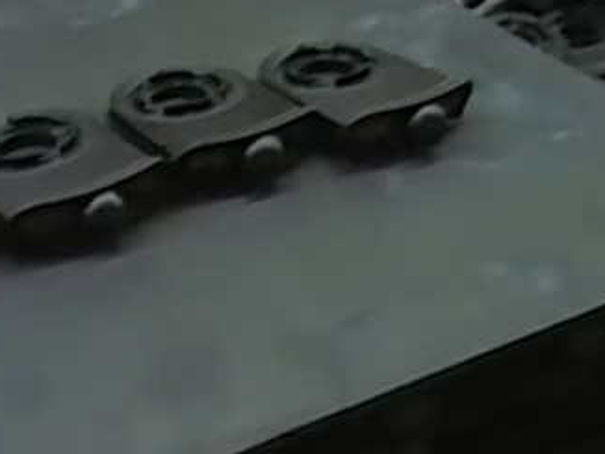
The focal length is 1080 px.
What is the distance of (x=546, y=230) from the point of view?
353 mm

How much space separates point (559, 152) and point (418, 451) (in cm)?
13.0

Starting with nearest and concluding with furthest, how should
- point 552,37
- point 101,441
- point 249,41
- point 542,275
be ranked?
point 101,441 < point 542,275 < point 249,41 < point 552,37

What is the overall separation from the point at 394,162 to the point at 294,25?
109 millimetres

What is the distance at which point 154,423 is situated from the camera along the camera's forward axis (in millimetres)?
280

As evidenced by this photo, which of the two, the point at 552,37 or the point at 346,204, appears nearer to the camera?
the point at 346,204

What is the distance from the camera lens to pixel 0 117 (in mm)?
391

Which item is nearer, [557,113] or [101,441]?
[101,441]

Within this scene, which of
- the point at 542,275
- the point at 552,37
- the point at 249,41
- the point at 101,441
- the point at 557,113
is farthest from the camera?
the point at 552,37

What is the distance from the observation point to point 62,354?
294 millimetres

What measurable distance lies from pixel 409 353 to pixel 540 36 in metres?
0.382

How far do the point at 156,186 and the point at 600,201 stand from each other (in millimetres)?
148

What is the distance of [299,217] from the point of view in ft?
1.176

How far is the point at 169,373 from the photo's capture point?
0.294 m

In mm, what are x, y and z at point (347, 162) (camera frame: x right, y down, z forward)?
(16, -23, 387)

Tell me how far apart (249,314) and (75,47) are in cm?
18.7

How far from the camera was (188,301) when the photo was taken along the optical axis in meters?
0.317

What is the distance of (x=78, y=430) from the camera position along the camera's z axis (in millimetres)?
275

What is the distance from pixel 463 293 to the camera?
32.6cm

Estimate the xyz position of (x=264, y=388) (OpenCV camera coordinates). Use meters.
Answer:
(-0.011, 0.043, 0.294)

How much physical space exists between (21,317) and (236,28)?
7.85 inches

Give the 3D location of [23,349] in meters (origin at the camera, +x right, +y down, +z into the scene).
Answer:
(-0.077, 0.034, 0.295)
